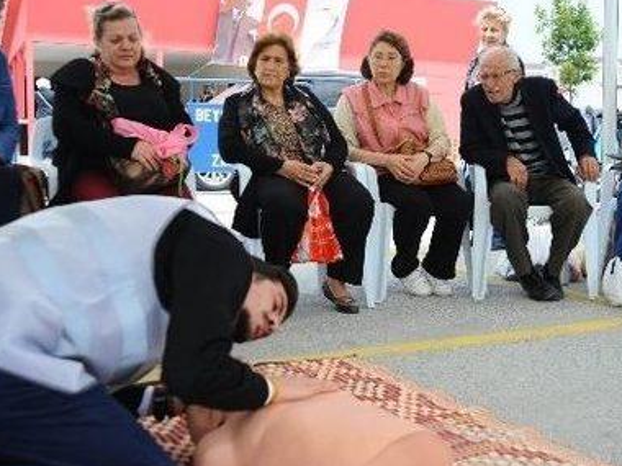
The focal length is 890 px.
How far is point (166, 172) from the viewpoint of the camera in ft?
12.9

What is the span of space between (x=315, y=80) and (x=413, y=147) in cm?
809

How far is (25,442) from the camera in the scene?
1.77 metres

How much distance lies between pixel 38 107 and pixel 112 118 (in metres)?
12.5

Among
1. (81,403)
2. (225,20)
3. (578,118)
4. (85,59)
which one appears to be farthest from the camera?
(225,20)

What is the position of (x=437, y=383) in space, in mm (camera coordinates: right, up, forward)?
(442, -525, 3077)

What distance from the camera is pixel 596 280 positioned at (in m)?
4.66

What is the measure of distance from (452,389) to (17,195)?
182 centimetres

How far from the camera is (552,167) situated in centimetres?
467

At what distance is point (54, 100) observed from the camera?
3.92m

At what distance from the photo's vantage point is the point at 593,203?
463 centimetres

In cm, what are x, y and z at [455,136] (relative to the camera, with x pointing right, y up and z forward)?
(291, 194, 1765)

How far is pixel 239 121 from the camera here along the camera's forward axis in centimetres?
430

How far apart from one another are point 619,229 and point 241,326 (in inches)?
129

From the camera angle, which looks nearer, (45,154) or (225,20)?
(45,154)

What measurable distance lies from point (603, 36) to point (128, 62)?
3055mm

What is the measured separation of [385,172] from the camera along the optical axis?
460 centimetres

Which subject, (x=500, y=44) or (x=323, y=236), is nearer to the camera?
(x=323, y=236)

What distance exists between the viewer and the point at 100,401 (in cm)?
184

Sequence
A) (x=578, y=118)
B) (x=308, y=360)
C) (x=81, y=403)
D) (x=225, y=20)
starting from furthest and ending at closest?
(x=225, y=20), (x=578, y=118), (x=308, y=360), (x=81, y=403)

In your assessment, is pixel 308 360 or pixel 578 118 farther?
pixel 578 118

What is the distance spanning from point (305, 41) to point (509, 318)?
580 inches

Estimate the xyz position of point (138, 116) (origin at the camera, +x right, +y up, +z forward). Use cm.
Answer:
(-77, 52, 401)
